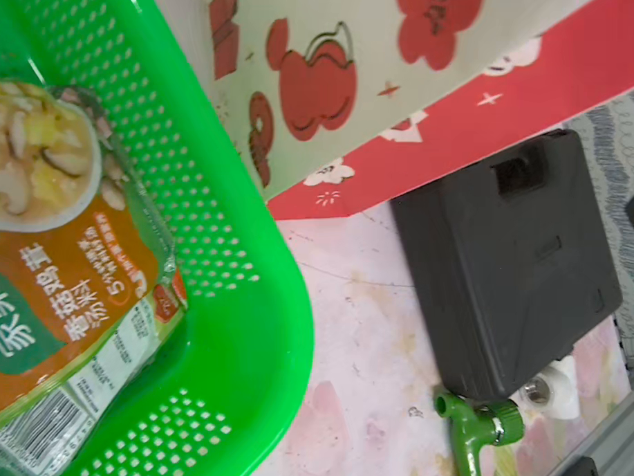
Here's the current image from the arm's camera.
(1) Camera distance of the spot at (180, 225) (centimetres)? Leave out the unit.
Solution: 27.4
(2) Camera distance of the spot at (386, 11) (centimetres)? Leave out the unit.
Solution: 18.7
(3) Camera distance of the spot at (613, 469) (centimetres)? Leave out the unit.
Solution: 54.2
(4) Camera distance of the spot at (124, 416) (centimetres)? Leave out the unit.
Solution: 27.0
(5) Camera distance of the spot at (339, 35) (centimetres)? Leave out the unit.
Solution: 21.0
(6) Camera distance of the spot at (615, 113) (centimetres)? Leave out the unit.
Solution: 62.5
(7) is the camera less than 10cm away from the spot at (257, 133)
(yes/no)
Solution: no
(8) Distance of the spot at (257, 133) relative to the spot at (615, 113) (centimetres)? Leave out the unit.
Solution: 55.4
